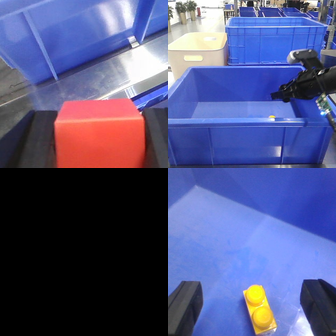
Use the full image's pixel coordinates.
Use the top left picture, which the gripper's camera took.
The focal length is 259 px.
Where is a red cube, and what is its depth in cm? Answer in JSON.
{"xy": [97, 146], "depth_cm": 9.7}
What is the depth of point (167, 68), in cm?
27.0
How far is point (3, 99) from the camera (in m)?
0.27
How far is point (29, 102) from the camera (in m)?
0.26
